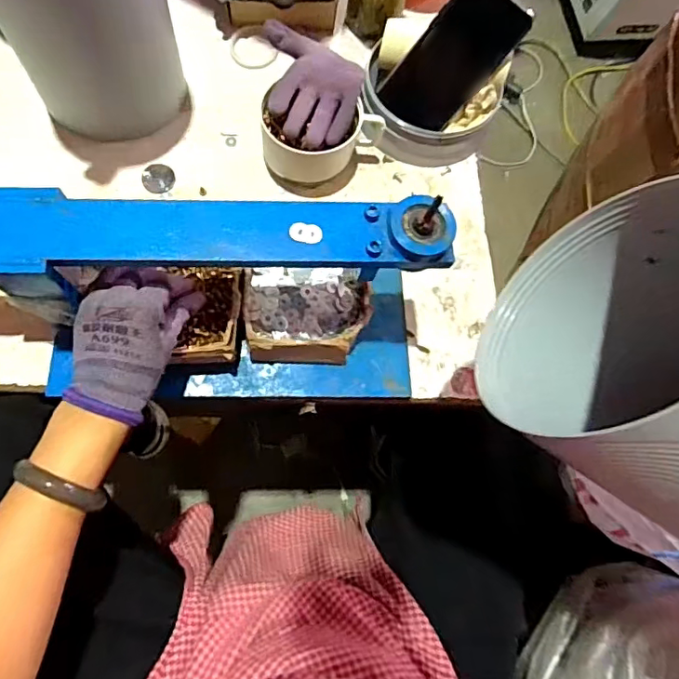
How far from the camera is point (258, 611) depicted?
0.541m

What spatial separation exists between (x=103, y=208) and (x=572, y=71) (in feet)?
5.312

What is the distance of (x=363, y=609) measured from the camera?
1.857 ft

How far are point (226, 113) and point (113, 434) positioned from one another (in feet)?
1.306

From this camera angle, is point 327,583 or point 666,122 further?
point 666,122

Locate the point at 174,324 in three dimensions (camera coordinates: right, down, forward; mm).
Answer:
(-140, -16, 441)

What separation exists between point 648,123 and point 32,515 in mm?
981

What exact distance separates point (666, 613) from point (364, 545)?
0.311m

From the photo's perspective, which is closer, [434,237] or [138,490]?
[434,237]

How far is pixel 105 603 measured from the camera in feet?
1.586

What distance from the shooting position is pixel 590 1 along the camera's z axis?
56.89 inches

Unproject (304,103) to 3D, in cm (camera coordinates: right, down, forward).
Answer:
(-3.8, -25.2, 53.1)

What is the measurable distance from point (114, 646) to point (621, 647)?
47.7cm

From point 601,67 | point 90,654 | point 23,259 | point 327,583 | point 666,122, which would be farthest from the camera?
point 601,67

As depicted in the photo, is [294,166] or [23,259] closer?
[23,259]

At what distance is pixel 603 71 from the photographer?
5.054 ft

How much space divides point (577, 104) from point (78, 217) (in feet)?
4.974

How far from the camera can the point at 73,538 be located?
1.297ft

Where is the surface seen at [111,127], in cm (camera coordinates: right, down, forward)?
(-26.1, -24.2, 55.6)

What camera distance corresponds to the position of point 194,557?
0.627 m

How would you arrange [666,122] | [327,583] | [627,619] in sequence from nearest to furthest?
[327,583], [627,619], [666,122]

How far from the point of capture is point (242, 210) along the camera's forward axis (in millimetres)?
394

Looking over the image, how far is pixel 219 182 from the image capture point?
583 millimetres
